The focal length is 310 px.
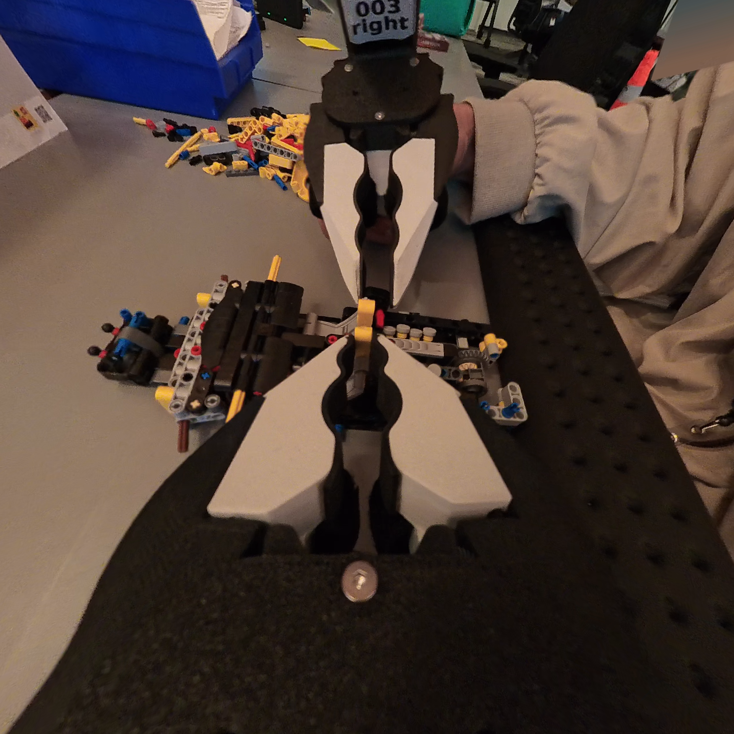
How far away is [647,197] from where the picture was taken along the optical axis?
289mm

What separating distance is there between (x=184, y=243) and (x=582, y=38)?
51.06 inches

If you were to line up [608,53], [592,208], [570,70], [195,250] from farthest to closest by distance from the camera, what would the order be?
1. [570,70]
2. [608,53]
3. [592,208]
4. [195,250]

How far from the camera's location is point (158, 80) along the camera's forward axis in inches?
14.00

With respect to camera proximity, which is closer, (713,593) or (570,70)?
(713,593)

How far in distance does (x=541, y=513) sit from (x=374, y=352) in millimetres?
83

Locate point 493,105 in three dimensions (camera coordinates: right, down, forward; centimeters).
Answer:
(11.0, -22.8, 26.9)

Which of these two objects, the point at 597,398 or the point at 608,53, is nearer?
the point at 597,398

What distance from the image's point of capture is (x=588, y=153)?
26.0cm

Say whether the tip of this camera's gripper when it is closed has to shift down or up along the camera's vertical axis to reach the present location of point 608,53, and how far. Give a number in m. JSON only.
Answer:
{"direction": "up", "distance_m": 0.776}

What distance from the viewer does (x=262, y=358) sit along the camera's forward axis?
0.493 feet

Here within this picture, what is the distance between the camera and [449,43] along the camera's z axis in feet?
2.989

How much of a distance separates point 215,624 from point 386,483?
0.145ft

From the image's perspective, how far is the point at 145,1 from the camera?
301 mm

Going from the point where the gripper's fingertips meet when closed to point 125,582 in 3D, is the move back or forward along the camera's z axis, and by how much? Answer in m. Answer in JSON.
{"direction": "back", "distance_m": 0.100}

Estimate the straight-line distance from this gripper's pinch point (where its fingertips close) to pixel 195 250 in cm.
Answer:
18.8

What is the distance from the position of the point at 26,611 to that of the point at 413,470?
0.545ft

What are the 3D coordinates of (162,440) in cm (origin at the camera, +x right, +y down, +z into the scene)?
(-10.8, 3.9, 16.3)

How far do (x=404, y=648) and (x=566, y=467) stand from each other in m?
0.161

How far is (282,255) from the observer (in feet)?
0.857

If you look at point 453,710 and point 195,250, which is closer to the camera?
point 453,710

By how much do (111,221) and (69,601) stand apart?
26.8 centimetres

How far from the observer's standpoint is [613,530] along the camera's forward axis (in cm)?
15.0

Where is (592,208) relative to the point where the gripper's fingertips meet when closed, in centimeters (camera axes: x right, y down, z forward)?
(21.9, -13.9, 14.6)

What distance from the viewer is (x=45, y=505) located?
13.9cm

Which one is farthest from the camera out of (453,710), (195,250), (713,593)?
(195,250)

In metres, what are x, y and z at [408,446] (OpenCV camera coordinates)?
(0.011, 0.020, 0.079)
